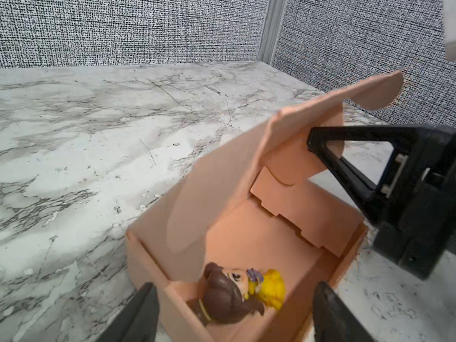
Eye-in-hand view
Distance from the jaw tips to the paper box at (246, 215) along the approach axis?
4.9 inches
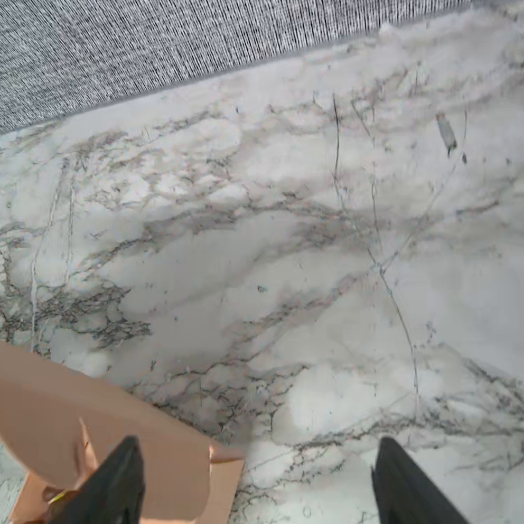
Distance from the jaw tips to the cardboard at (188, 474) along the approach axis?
2.6 inches
